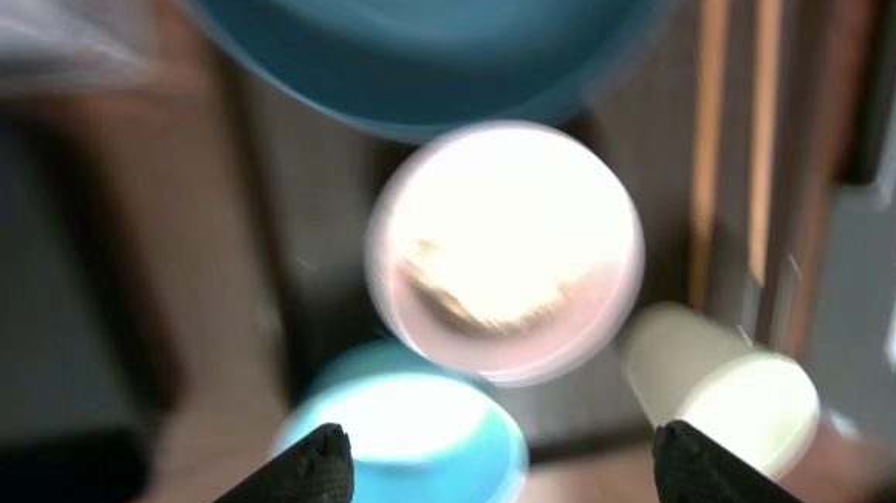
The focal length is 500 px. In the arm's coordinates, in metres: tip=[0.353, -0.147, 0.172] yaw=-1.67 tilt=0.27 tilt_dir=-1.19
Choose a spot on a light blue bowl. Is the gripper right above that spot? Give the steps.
Light blue bowl: at (430, 496)
Spot straight below the gripper: (418, 232)
Gap right in the image: about 0.000 m
Gap up in the image: about -0.154 m
Image right, in the arm's axes = (cos(yaw), sin(yaw)) = (cos(-1.67), sin(-1.67)) = (-0.099, -0.995)
Image up, in the arm's axes = (-sin(yaw), cos(yaw)) = (0.995, -0.099)
Move = gap right * image right + gap up * image up = 0.000 * (-0.099, -0.995) + (-0.154) * (0.995, -0.099) = (-0.153, 0.015) m
New position = tip + move = (0.353, -0.147) + (-0.153, 0.015) = (0.200, -0.132) m
Length of the move = sqrt((-0.153)^2 + 0.015^2) = 0.154 m
Lined up (within 0.02 m)? 0.154 >= 0.02, so no
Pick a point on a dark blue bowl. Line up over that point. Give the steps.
Dark blue bowl: at (418, 62)
Spot straight below the gripper: (418, 232)
Gap right in the image: about 0.003 m
Gap up in the image: about 0.078 m
Image right, in the arm's axes = (cos(yaw), sin(yaw)) = (cos(-1.67), sin(-1.67)) = (-0.099, -0.995)
Image up, in the arm's axes = (-sin(yaw), cos(yaw)) = (0.995, -0.099)
Move = gap right * image right + gap up * image up = 0.003 * (-0.099, -0.995) + 0.078 * (0.995, -0.099) = (0.077, -0.011) m
New position = tip + move = (0.353, -0.147) + (0.077, -0.011) = (0.430, -0.158) m
Length of the move = sqrt(0.077^2 + (-0.011)^2) = 0.078 m
Lined up to begin with (within 0.02 m)? 0.078 >= 0.02, so no
